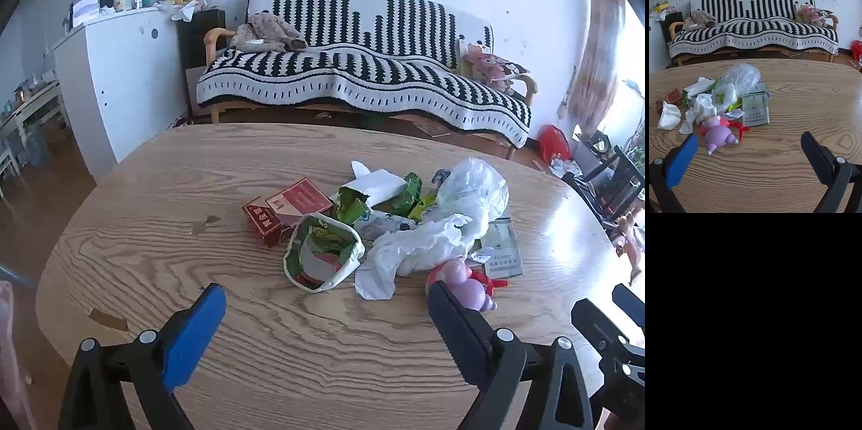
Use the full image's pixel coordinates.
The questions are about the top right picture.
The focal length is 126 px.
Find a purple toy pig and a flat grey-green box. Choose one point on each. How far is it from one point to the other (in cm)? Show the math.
Purple toy pig: at (718, 133), depth: about 22.0 cm
Flat grey-green box: at (755, 106), depth: about 27.0 cm
Difference in the image plane: about 8.3 cm
Depth difference = 27.0 - 22.0 = 5.0 cm
Total distance = sqrt(difference in the image plane^2 + depth difference^2) = sqrt(8.3^2 + 5.0^2) = 9.7 cm
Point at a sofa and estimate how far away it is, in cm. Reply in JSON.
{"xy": [755, 24], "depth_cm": 98.7}
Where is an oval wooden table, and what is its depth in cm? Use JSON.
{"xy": [821, 108], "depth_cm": 29.1}
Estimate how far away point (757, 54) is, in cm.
155.5
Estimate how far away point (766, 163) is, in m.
0.207
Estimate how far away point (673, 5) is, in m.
1.232
